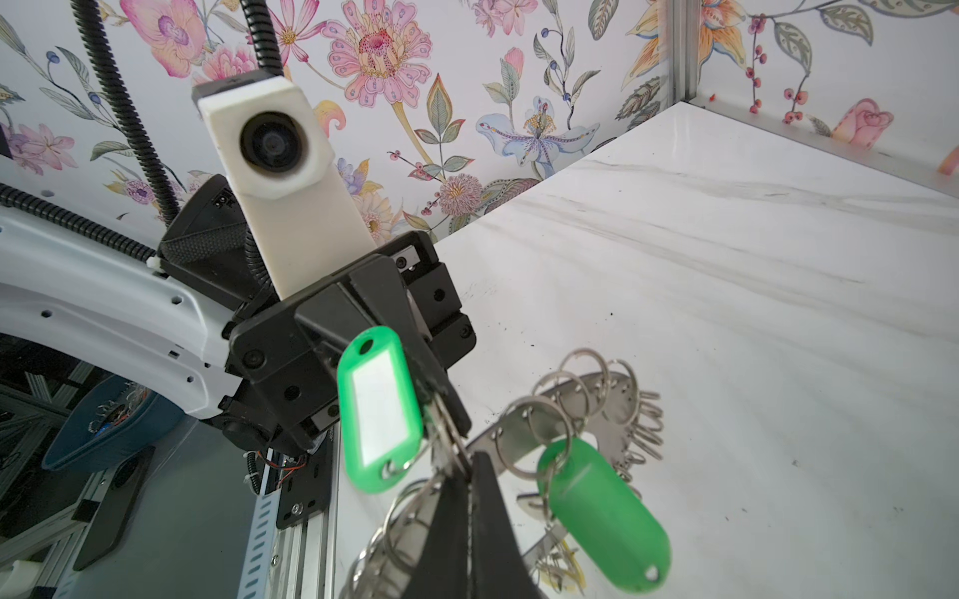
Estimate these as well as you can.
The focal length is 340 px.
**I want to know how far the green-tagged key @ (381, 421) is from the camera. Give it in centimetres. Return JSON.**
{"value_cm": 8.6}

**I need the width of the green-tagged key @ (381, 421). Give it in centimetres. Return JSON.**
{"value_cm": 2.2}

